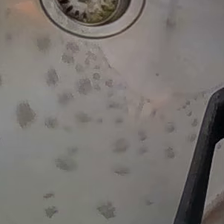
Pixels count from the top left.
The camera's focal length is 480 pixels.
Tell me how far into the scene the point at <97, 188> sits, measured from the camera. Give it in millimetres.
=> Around 518 millimetres
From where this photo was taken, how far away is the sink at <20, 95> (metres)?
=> Around 0.551 metres
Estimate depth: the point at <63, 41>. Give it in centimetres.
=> Around 57.4 centimetres
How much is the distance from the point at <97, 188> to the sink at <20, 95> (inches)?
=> Around 5.2 inches
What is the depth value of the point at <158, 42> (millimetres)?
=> Around 577 millimetres
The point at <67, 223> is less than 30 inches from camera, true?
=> Yes
